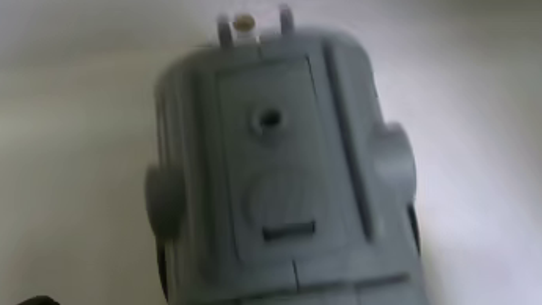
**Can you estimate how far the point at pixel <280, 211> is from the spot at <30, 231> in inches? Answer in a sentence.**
That's roughly 3.8 inches.

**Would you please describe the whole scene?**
A grey, plastic-looking object with rounded corners and bulges on both sides lies against a plain pale surface. It has a round hole and a dark slot on its face, with two small prongs at the top and a brownish-gold spot between them. The image is somewhat blurry, and a small dark shape shows at the bottom-left edge.

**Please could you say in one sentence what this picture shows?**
The picture shows a blurry close-up of a grey, moulded object with a round hole and a dark slot, set against a pale background.

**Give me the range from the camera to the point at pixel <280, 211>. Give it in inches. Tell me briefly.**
3.4 inches.

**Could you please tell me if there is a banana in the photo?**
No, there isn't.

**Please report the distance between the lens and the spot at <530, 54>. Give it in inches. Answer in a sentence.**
That's 6.7 inches.

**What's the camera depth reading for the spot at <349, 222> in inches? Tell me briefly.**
Somewhere near 3.4 inches.

